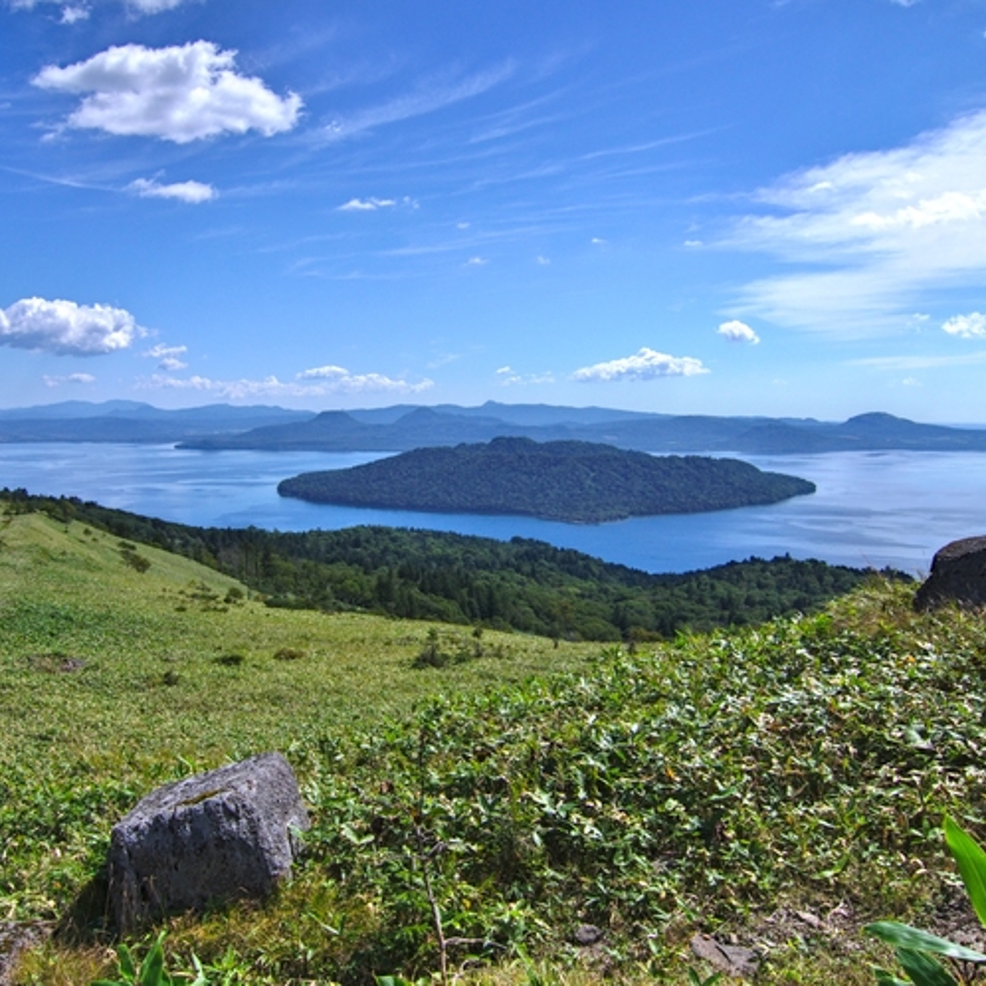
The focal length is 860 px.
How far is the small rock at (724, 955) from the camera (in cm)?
398.4
